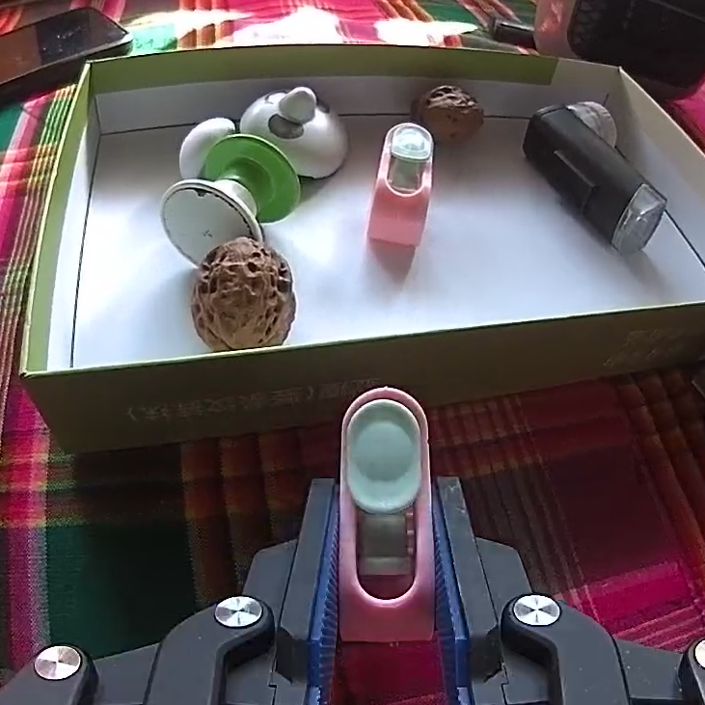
> To turn away from the walnut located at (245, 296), should the wrist camera pan left or right?
right
> Would sliding the walnut a little rightward in the image bring it nearer to the pink clip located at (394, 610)?
yes
